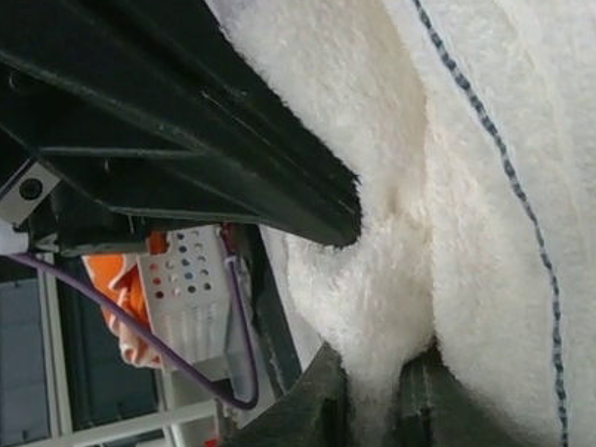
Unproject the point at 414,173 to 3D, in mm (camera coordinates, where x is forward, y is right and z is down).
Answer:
(125, 23, -10)

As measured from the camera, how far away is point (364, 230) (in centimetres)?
13.1

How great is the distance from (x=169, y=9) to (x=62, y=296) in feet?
8.021

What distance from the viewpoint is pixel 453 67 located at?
0.330 ft

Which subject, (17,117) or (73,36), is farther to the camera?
(17,117)

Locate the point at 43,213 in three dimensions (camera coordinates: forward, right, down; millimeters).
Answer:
(462, -165, -5)

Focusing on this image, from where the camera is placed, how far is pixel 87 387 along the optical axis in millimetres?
2216

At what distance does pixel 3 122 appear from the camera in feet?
0.506

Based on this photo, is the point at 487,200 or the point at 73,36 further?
the point at 73,36

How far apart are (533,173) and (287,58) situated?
5.6cm

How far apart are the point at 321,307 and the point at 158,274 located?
56.9cm

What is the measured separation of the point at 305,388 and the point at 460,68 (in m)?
0.058

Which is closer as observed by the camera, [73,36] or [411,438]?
[411,438]

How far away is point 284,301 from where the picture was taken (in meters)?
0.399

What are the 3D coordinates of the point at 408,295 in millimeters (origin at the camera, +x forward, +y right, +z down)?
(123, 22, 14)

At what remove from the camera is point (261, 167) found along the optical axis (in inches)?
5.10

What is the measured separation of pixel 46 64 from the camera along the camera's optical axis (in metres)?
0.125

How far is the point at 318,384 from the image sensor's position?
109 millimetres

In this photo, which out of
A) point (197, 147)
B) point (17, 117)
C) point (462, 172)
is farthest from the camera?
point (17, 117)

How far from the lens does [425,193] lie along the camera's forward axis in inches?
4.87

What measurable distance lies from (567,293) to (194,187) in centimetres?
9.6

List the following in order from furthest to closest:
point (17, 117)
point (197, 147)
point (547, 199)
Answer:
point (17, 117)
point (197, 147)
point (547, 199)

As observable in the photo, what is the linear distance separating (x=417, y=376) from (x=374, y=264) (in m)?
0.025
